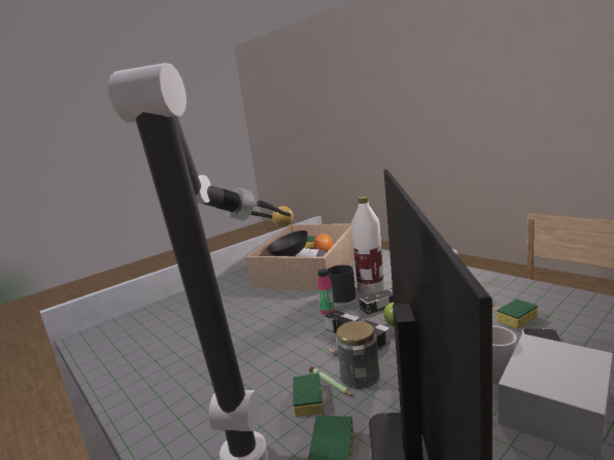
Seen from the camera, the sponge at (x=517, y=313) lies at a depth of 102 cm.
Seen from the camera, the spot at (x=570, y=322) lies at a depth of 101 cm.
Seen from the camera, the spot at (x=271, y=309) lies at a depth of 128 cm.
